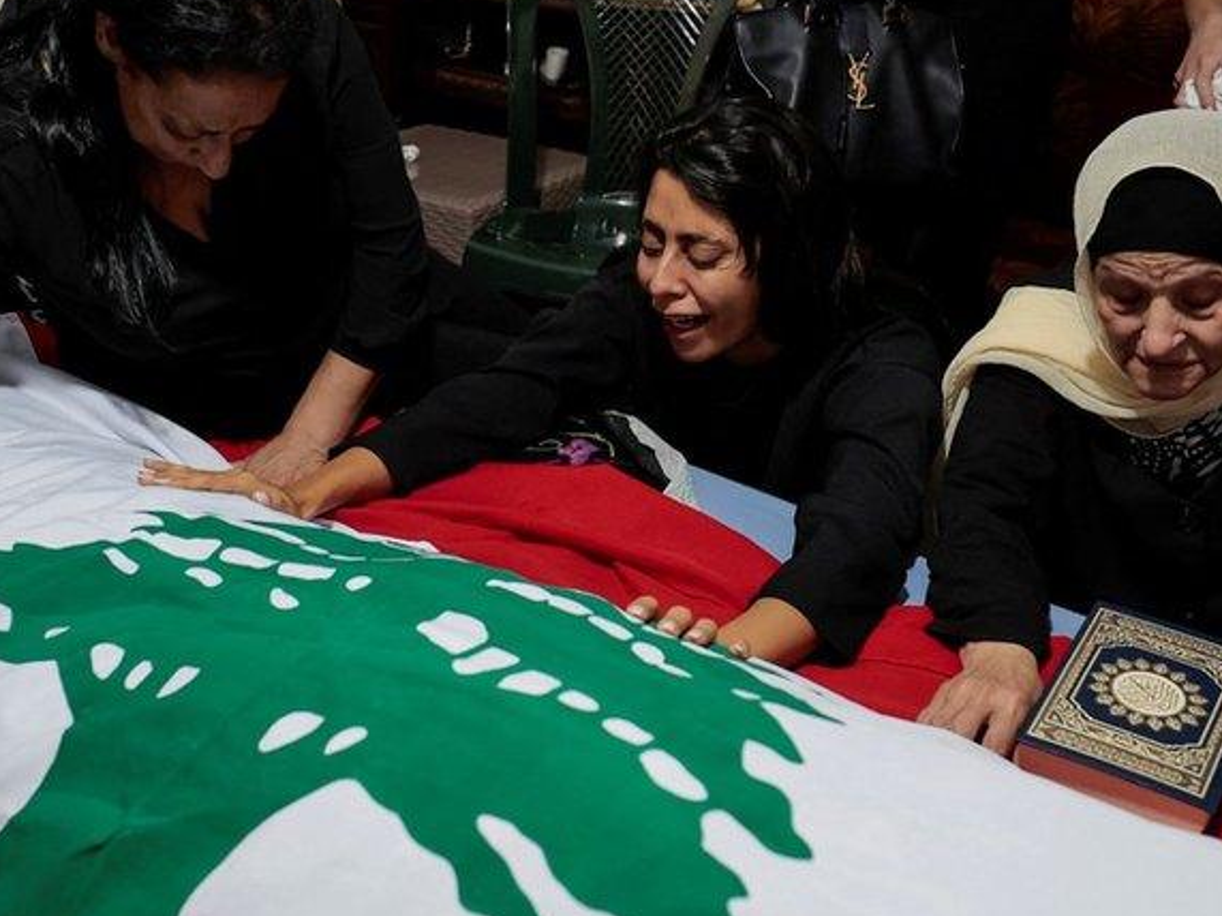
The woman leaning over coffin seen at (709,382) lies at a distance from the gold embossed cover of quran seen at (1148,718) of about 0.68 meters.
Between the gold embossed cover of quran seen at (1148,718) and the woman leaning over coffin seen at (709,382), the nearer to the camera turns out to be the gold embossed cover of quran.
